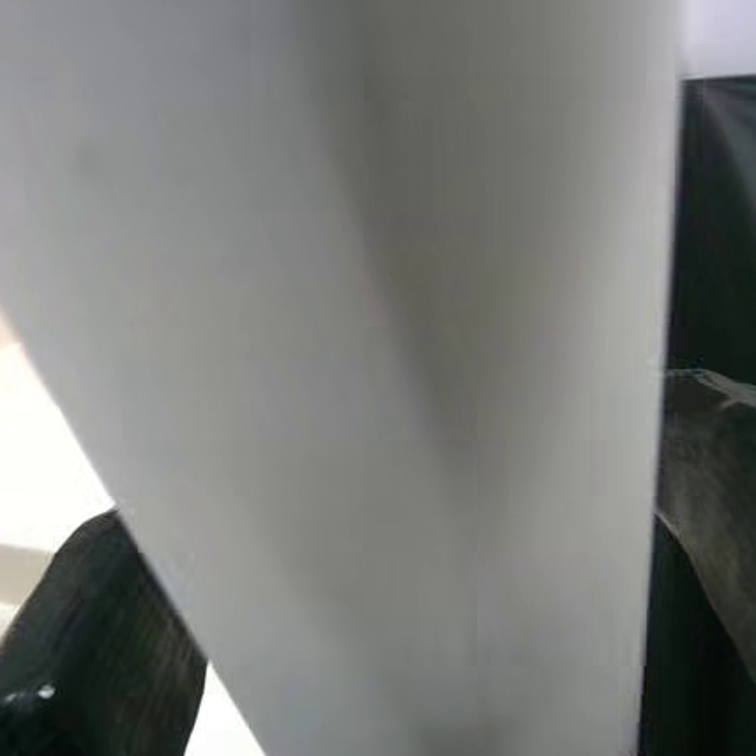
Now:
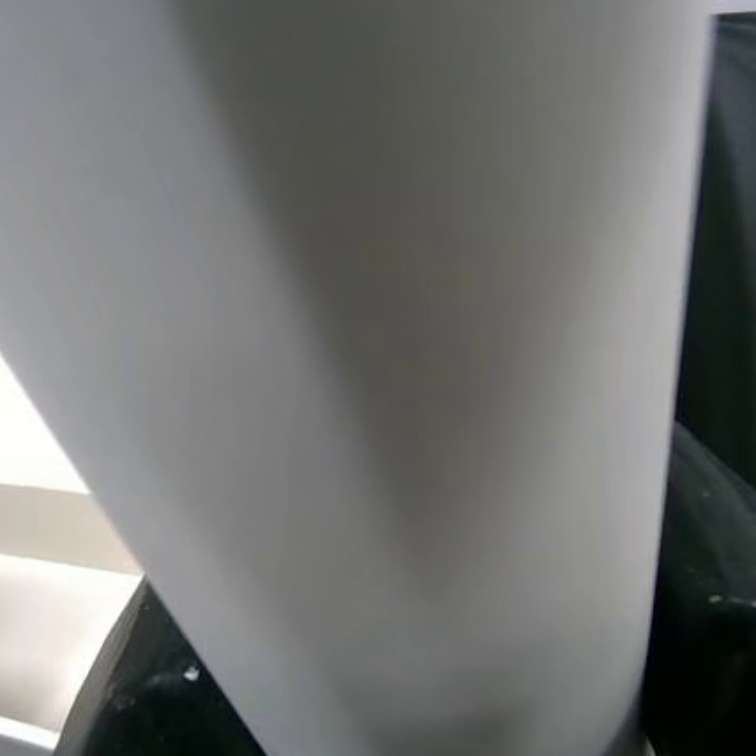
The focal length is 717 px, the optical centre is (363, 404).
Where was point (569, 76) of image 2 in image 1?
[529, 328]
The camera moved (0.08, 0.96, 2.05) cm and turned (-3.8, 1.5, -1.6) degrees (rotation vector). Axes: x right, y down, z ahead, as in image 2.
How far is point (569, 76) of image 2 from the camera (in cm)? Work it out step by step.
In image 1: (529, 328)
Lens distortion: small
Corrected for the turn = (529, 328) rotated by (3.8, -1.5, 1.6) degrees = (513, 285)
Shift in y = 285 - 76 = 209 px
Pixels from centre = 285 - 404 = -119 px
Depth = (focal length × move down - pixels from centre × move ahead) / shift = (717 × 0.96 - (-119) × 2.05) / 209 = (688.32 - (-243.95)) / 209 = 932.27 / 209 = 4.5 cm
